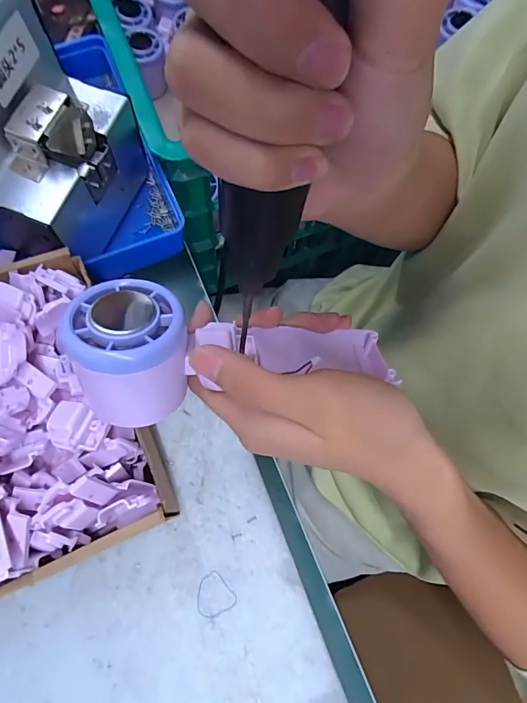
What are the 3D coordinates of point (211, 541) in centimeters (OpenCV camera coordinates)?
(-4.0, 14.1, 29.8)

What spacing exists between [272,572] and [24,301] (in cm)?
25.4

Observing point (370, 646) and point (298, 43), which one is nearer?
point (298, 43)

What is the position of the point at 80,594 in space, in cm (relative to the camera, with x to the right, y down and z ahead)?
(-13.2, 17.5, 28.0)

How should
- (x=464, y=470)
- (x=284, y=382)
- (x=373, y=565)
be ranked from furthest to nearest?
(x=373, y=565) → (x=464, y=470) → (x=284, y=382)

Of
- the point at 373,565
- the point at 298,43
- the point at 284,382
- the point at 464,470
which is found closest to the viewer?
the point at 298,43

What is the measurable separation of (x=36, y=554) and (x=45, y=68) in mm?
330

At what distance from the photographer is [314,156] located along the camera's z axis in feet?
0.425

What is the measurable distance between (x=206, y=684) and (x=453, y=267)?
0.332 m

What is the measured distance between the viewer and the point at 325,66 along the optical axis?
0.361 ft

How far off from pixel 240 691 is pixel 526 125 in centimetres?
37.9

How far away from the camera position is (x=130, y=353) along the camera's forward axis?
174 mm

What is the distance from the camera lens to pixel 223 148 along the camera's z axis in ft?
0.409

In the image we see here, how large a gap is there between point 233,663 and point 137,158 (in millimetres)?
407

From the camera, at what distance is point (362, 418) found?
0.187 meters

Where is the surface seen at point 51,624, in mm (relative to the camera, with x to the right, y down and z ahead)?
(-150, 193, 273)

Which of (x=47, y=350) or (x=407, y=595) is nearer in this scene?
(x=47, y=350)

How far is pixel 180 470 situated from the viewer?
0.313 m

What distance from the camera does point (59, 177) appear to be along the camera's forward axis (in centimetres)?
29.1

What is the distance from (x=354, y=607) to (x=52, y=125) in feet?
1.881

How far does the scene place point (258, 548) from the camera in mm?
299

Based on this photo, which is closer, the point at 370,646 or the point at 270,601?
the point at 270,601

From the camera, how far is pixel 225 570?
0.959 feet
